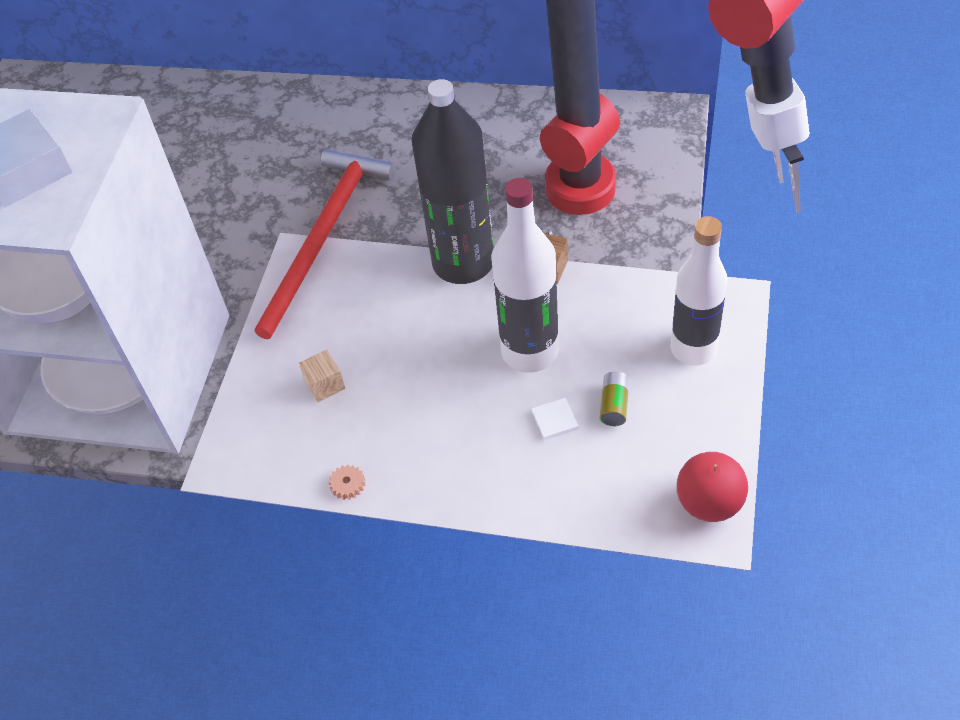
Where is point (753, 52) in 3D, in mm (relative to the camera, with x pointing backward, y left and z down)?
(-1287, -298, -335)

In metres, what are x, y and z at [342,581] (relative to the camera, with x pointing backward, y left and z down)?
(-2.333, 0.272, 0.437)

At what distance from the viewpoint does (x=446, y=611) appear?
2.279 metres

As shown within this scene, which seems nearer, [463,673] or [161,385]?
[161,385]

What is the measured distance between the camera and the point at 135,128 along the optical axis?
1299mm

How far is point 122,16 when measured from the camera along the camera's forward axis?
1.873 metres

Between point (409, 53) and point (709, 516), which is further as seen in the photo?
point (409, 53)

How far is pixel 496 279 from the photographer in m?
1.408

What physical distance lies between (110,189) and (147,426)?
14.72 inches

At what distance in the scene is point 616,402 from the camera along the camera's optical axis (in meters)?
1.451

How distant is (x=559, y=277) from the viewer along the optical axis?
160.9 cm

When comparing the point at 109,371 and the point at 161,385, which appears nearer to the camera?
the point at 161,385

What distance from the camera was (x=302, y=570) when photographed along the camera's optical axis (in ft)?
7.723

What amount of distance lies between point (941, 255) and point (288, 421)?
5.875 feet

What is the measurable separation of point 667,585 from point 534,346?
0.959 meters

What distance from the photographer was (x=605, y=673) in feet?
7.164

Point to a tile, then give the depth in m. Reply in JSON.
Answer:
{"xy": [555, 419], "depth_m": 1.473}

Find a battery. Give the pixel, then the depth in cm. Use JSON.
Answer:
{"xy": [614, 399], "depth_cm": 145.4}

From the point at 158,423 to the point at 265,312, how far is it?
229 mm
